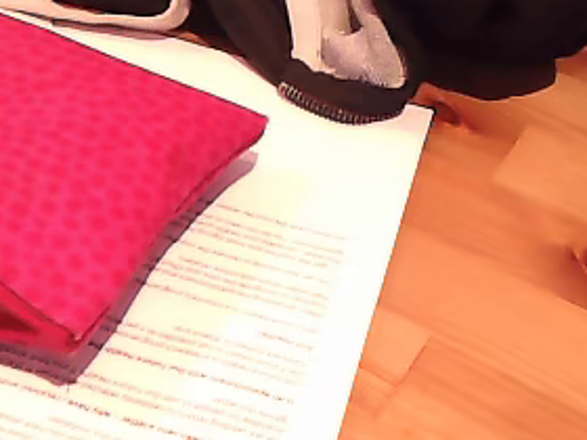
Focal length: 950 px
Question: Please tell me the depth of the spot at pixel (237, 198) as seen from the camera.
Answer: Approximately 38.2 centimetres

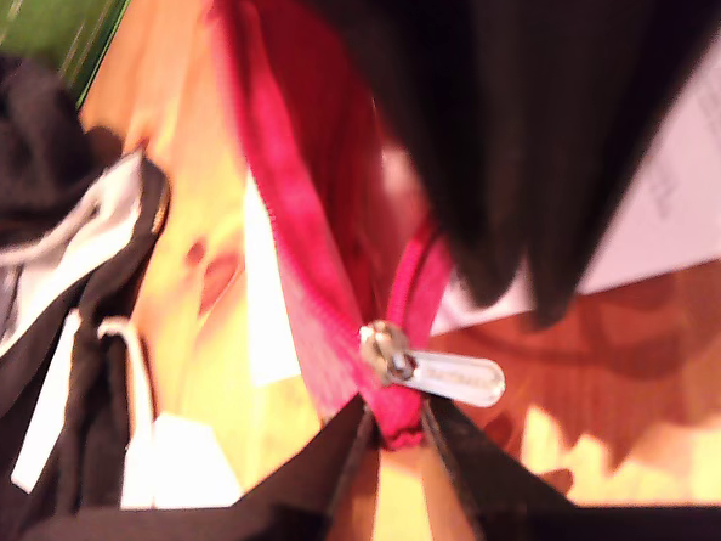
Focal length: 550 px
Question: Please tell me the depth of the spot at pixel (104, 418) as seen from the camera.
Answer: Approximately 30.1 centimetres

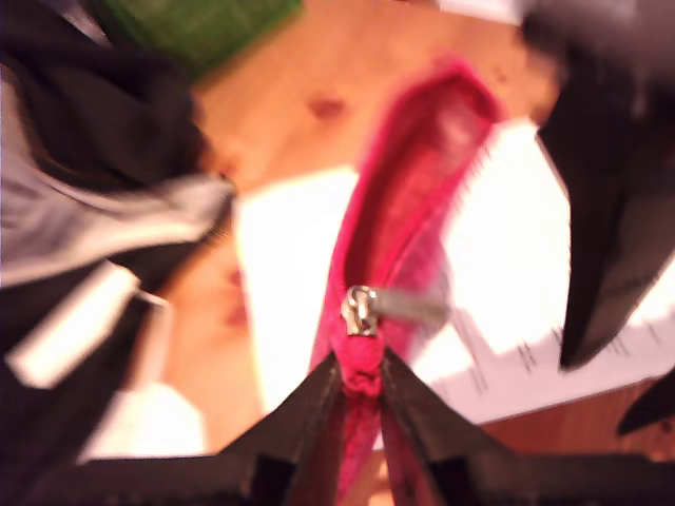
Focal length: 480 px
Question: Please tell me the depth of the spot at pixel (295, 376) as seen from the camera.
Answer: Approximately 32.3 centimetres

